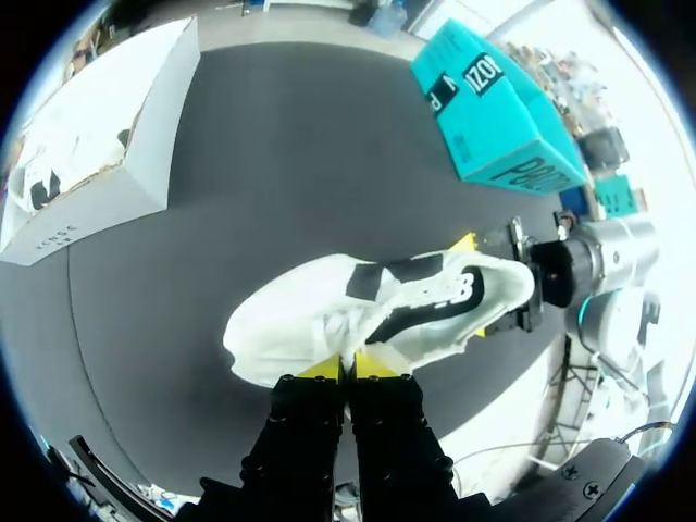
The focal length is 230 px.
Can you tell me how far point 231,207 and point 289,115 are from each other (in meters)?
0.14

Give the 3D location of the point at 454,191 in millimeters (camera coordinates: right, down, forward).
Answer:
(159, -113, 309)

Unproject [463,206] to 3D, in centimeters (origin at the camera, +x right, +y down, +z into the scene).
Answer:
(17.6, -9.3, 31.4)

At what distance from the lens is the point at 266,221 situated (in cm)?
22.0

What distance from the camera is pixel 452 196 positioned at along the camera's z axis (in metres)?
0.31

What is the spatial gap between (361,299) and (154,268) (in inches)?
8.32

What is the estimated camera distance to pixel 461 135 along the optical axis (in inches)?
11.08

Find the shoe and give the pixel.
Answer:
(359,310)

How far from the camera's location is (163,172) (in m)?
0.17

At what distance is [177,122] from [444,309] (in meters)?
0.39

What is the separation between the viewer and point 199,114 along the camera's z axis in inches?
7.76

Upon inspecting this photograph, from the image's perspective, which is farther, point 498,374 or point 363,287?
point 498,374

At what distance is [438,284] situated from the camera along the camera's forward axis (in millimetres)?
174

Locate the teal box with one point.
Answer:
[489,120]

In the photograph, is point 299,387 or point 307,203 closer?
point 299,387

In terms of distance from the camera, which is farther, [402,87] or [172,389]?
[402,87]

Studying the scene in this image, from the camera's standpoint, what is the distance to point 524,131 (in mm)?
181

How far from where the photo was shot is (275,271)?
0.22 m

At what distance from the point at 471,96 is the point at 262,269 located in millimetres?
366
